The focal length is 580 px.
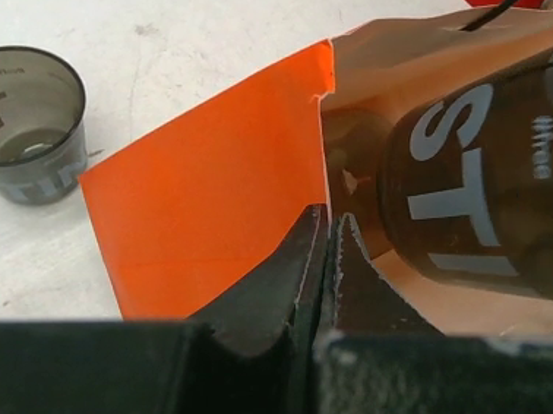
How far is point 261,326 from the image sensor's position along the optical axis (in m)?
0.08

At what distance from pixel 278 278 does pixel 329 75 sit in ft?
0.18

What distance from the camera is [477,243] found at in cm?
15.1

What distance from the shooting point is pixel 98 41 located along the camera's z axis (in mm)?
507

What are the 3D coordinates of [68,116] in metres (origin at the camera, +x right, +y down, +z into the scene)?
(-0.151, -0.067, 0.436)

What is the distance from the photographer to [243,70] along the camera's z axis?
51.2cm

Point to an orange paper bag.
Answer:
(214, 186)

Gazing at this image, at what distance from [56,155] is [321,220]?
0.28m

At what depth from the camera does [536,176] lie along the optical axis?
12.8 centimetres

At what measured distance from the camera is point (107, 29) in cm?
51.4

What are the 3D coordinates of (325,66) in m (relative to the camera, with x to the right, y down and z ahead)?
(0.011, -0.033, 0.132)

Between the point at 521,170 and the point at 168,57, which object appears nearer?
the point at 521,170

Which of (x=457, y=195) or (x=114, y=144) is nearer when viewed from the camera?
(x=457, y=195)

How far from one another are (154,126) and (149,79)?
4.6cm

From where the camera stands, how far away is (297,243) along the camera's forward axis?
0.12 m

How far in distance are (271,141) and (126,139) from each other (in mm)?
336

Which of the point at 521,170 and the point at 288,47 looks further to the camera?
the point at 288,47

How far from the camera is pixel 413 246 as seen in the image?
179 mm
